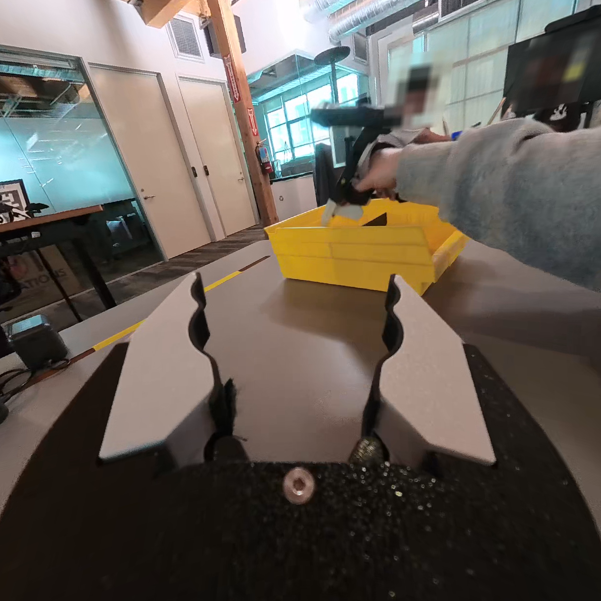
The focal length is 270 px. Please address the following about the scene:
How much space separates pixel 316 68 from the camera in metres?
4.67

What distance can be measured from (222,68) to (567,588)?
5986mm

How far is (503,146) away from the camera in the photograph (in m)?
0.27

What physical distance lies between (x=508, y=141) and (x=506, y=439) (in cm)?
32.1

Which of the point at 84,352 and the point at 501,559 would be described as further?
the point at 84,352

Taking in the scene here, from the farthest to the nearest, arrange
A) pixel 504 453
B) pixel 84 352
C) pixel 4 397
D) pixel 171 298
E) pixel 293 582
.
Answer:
1. pixel 84 352
2. pixel 4 397
3. pixel 171 298
4. pixel 504 453
5. pixel 293 582

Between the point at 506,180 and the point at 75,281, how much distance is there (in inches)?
167.07

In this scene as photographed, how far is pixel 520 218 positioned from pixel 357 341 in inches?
7.90

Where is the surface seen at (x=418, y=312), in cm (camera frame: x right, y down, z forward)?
(4.5, 0.4, 10.3)

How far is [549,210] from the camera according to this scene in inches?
9.68

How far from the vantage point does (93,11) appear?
9.858ft

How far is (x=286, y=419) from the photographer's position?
233 mm

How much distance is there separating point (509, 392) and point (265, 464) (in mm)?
66

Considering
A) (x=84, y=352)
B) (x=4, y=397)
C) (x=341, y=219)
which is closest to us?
(x=4, y=397)

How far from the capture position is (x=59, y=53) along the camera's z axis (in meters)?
2.81

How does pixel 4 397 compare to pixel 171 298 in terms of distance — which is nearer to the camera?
pixel 171 298

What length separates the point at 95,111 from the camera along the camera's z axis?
3192mm

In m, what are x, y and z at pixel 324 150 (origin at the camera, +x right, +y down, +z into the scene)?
(0.180, -1.149, 2.056)

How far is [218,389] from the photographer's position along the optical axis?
2.82 inches

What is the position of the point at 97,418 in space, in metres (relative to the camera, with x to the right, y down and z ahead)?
(-0.049, 0.028, 0.064)

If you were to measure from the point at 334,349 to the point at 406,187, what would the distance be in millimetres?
223

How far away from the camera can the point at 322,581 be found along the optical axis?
40 millimetres

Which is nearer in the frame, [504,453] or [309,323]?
[504,453]
